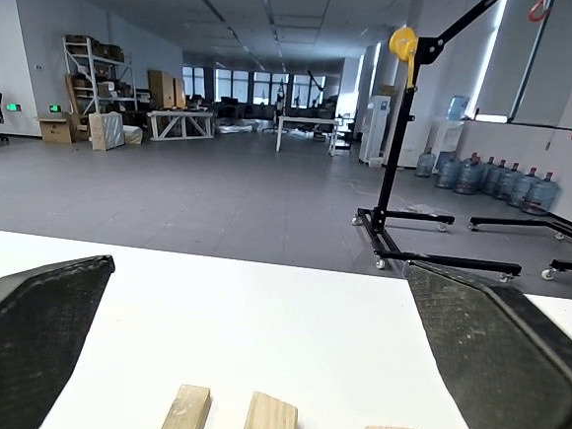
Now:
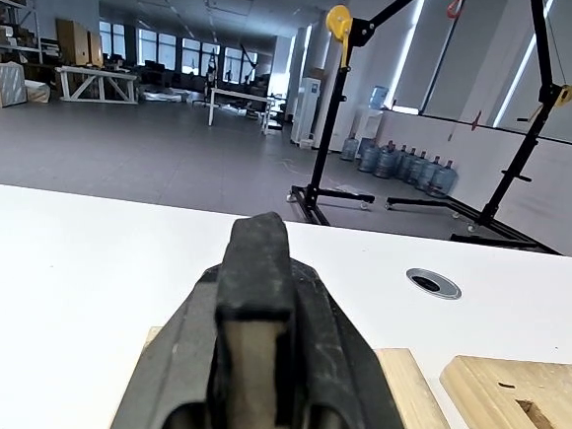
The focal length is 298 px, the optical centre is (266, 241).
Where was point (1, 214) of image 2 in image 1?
hidden
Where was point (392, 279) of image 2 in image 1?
hidden
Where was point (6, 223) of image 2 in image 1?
hidden
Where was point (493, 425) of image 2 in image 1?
out of view
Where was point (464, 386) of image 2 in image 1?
out of view
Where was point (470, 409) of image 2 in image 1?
out of view
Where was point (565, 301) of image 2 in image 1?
out of view
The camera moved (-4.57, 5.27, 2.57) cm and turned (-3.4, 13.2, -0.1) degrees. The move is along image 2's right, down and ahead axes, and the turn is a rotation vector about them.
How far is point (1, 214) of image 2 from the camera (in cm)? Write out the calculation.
Match in image 1: hidden, so can't triangulate
Depth by eye ≈ 31.8 cm
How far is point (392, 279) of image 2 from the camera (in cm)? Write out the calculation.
Match in image 1: hidden, so can't triangulate
Depth by eye ≈ 33.9 cm
